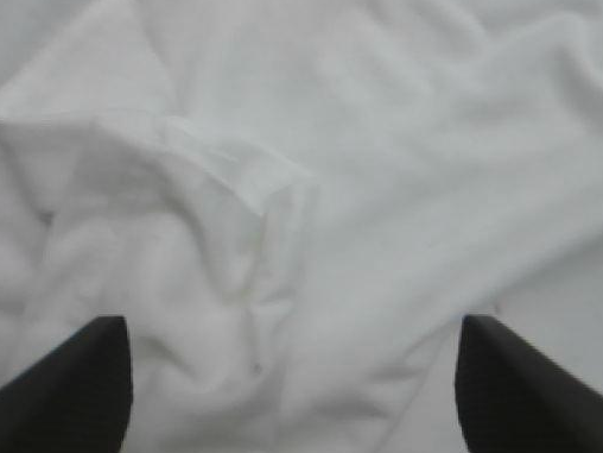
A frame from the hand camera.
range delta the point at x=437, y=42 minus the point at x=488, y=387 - 0.106 m
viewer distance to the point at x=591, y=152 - 0.220 m
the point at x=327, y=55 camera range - 0.205 m
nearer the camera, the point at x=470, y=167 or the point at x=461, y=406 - the point at x=461, y=406
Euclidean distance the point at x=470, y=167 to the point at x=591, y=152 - 0.046 m
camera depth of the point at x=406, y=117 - 0.211 m
